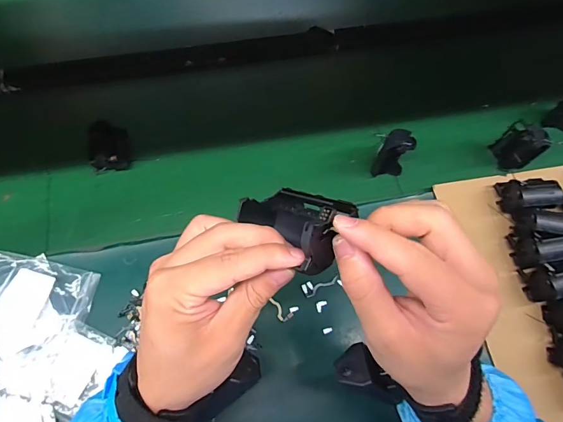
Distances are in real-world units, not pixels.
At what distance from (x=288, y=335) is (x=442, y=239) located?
30.1cm

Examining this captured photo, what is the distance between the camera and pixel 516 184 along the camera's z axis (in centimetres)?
51.8

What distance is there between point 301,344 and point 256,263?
0.939 ft

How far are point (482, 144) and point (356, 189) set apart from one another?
0.220 meters

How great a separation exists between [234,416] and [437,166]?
445 mm

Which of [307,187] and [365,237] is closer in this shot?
[365,237]

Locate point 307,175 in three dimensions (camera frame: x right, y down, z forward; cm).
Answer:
(3.8, -5.4, 56.9)

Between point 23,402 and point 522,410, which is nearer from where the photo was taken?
point 522,410

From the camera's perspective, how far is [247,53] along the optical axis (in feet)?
2.389

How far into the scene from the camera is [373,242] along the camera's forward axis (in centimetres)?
21.1

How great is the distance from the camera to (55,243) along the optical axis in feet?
1.635

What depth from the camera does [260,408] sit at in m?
0.451

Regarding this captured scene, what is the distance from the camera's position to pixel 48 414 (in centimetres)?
41.8

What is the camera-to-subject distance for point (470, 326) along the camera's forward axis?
0.206 meters

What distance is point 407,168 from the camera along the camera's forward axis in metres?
0.574

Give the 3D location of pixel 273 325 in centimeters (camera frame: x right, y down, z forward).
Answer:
(-1.1, 14.4, 47.6)

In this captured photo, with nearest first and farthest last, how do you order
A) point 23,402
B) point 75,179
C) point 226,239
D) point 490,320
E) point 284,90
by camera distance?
point 490,320 < point 226,239 < point 23,402 < point 75,179 < point 284,90

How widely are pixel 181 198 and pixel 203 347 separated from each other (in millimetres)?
353

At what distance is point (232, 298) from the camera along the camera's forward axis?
24.0cm

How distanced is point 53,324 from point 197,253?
0.320 metres

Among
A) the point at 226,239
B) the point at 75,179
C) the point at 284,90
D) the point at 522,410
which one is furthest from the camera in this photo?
the point at 284,90

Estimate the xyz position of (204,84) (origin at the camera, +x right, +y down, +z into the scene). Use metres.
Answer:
(-0.155, -0.254, 0.750)

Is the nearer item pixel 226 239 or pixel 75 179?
pixel 226 239
